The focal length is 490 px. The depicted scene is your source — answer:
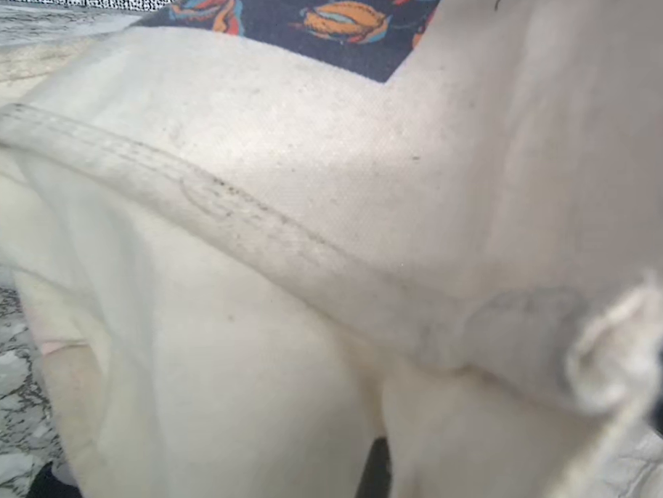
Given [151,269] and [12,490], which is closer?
[151,269]

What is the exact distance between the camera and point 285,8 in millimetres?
139

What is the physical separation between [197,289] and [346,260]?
1.50 inches

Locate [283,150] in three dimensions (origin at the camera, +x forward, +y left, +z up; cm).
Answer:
(11.7, 1.1, 2.3)

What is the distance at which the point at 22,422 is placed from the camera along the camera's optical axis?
23.4cm

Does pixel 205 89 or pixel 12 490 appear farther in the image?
pixel 12 490

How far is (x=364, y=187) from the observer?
0.354 feet

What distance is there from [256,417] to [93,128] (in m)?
0.082

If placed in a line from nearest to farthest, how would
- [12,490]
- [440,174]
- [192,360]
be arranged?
[440,174]
[192,360]
[12,490]

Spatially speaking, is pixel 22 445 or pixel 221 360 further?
pixel 22 445

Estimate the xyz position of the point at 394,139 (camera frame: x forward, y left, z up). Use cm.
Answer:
(11.0, -1.5, 2.4)

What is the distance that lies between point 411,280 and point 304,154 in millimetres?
40

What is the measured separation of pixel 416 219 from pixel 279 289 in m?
0.035

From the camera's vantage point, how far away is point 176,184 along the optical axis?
0.393 ft

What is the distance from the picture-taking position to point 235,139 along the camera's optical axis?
0.122 m

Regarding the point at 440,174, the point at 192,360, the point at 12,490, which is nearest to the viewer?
the point at 440,174

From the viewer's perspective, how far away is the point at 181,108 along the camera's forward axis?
0.427ft

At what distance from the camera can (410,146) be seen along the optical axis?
0.353 feet

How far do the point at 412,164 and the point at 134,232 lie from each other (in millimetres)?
71

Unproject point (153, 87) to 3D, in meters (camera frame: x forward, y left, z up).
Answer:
(0.136, 0.048, 0.042)

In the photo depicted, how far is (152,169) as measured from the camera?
0.405 feet

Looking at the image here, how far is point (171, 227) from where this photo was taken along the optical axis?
4.78 inches

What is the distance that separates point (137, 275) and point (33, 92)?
6.6cm
